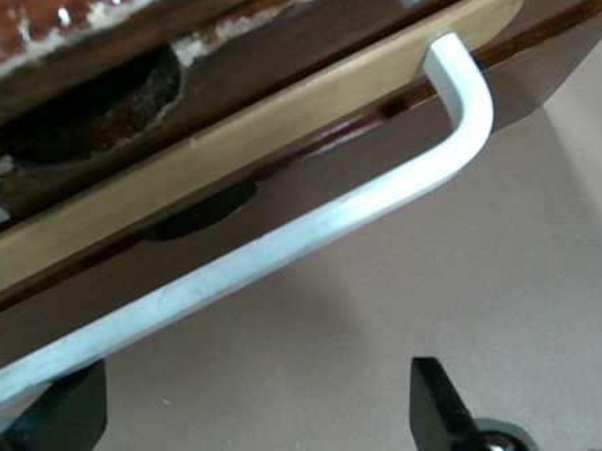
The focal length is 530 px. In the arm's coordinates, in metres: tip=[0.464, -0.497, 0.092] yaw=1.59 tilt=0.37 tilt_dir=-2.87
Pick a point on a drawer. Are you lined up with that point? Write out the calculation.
Drawer: pixel (192, 161)
Going straight down, the gripper lands at: (290, 365)
Offset right in the picture ≈ -0.006 m
Offset up in the picture ≈ 0.055 m
Picture right, in the arm's axes = (cos(yaw), sin(yaw)) = (cos(1.59), sin(1.59)) = (-0.019, 1.000)
Picture up, in the arm's axes = (-sin(yaw), cos(yaw)) = (-1.000, -0.019)
Move = offset right × picture right + offset up × picture up = -0.006 × (-0.019, 1.000) + 0.055 × (-1.000, -0.019) = (-0.055, -0.007) m
Goal = tip + move = (0.464, -0.497) + (-0.055, -0.007) = (0.409, -0.504) m
Length of the move = √((-0.055)² + (-0.007)²) = 0.055 m
Lined up (within 0.02 m)? 0.055 ≥ 0.02, so no
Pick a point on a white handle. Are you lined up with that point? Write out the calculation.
White handle: pixel (259, 254)
Going straight down, the gripper lands at: (290, 365)
Offset right in the picture ≈ 0.010 m (measured in the arm's xy plane; from this camera angle, the point appears left of the landing spot)
Offset up in the picture ≈ 0.033 m
Picture right, in the arm's axes = (cos(yaw), sin(yaw)) = (cos(1.59), sin(1.59)) = (-0.019, 1.000)
Picture up, in the arm's axes = (-sin(yaw), cos(yaw)) = (-1.000, -0.019)
Move = offset right × picture right + offset up × picture up = 0.010 × (-0.019, 1.000) + 0.033 × (-1.000, -0.019) = (-0.033, 0.009) m
Goal = tip + move = (0.464, -0.497) + (-0.033, 0.009) = (0.431, -0.488) m
Length of the move = √((-0.033)² + 0.009²) = 0.034 m
Lined up (within 0.02 m)? 0.034 ≥ 0.02, so no
